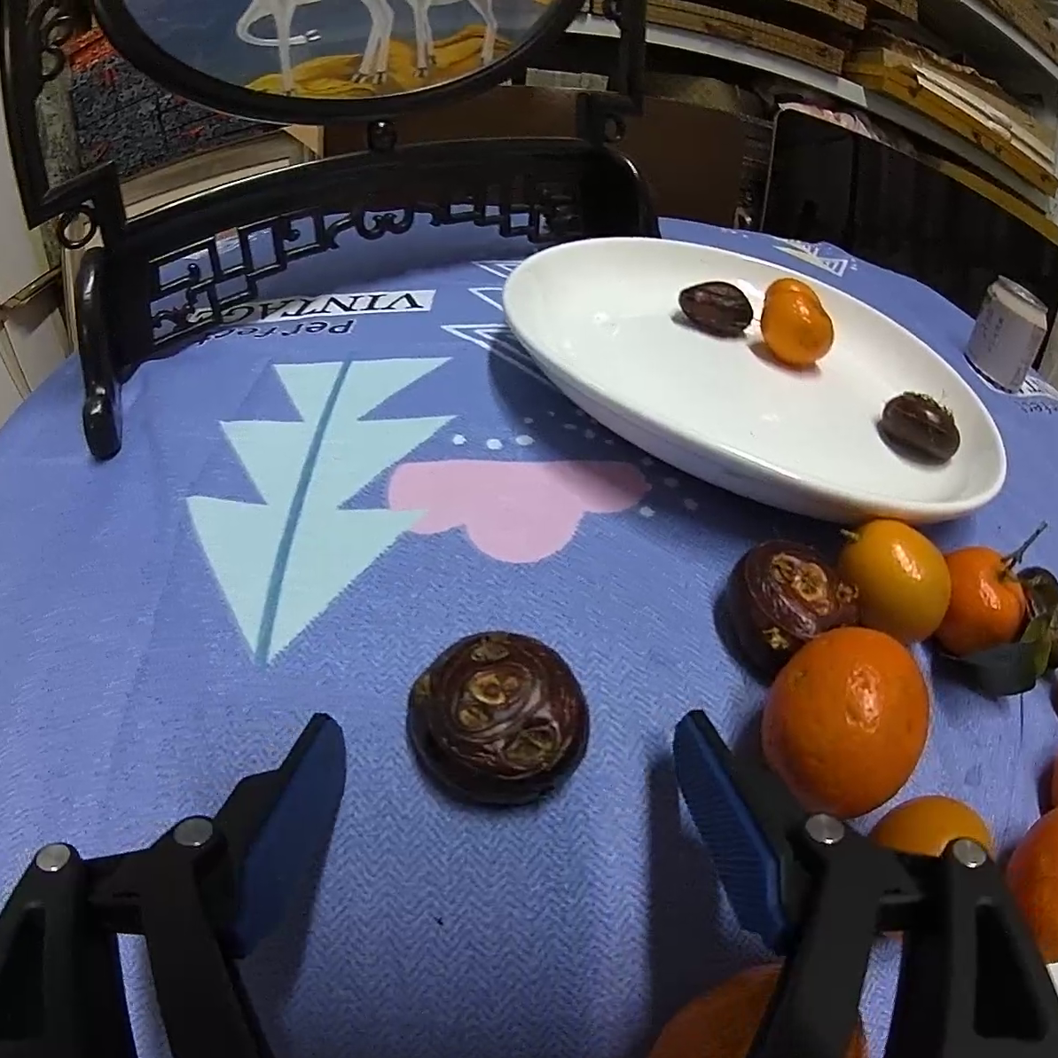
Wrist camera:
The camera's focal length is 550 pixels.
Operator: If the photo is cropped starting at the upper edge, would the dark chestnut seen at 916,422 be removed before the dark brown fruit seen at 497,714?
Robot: Yes.
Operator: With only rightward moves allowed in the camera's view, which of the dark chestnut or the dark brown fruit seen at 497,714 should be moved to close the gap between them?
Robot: The dark brown fruit.
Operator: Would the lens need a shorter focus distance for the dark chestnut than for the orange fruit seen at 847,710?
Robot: No.
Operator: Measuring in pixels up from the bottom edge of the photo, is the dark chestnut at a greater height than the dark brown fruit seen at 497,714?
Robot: Yes.
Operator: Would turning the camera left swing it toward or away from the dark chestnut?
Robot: Away from.
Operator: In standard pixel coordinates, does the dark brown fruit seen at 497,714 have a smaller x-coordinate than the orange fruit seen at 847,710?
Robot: Yes.
